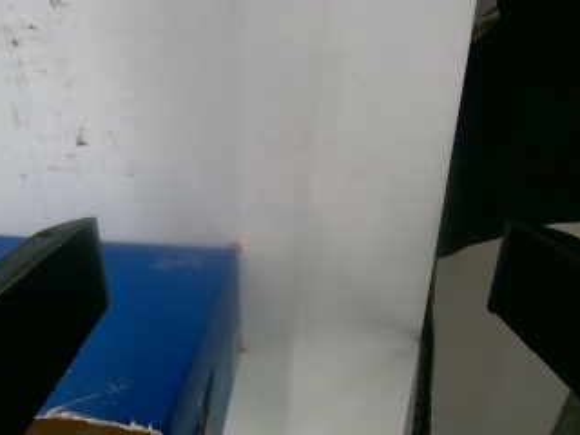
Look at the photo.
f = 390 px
- Not the pixel distance, the real one: how far is the spot at pixel (116, 396) from the blue box located at (145, 345) in cm?
- 3.3 centimetres
- Tell me the distance from the viewpoint to the blue box located at (145, 345). In cm, please.
- 18.8 centimetres
- From this vantage point, how far off is the spot at pixel (48, 169) in cm?
- 28.0 centimetres
- Tell me the depth offset from the spot at pixel (307, 165) to the spot at pixel (501, 343). In cm, please.
- 82.7 centimetres
- Which one's further back, the spot at pixel (251, 135) or the spot at pixel (198, 343)?
- the spot at pixel (251, 135)
